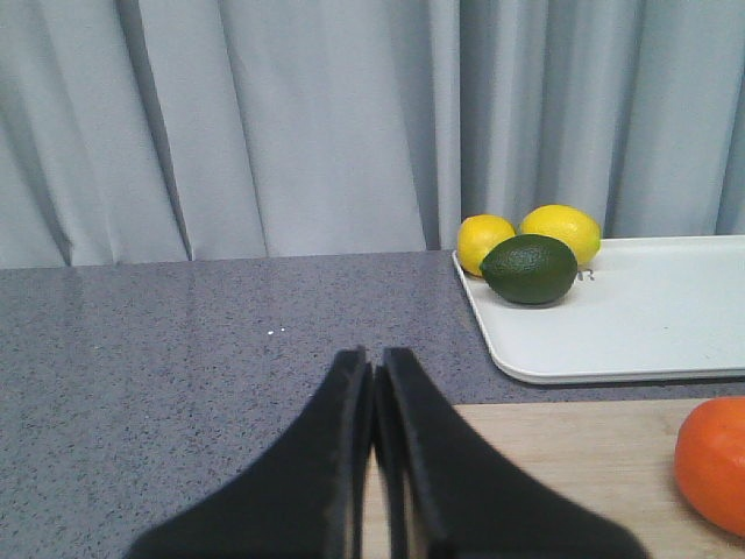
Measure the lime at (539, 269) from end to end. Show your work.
Actual size ≈ 8.5 cm
Edges: (481, 269), (576, 269)
Size in pixels = 576 - 481 = 95 px
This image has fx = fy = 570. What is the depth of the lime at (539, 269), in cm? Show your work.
Depth = focal length * actual size / size in pixels = 570 * 8.5 / 95 = 51.0 cm
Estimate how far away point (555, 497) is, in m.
0.067
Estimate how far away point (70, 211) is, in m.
0.656
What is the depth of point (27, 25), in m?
0.574
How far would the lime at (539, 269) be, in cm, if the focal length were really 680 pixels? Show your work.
Depth = focal length * actual size / size in pixels = 680 * 8.5 / 95 = 60.8 cm
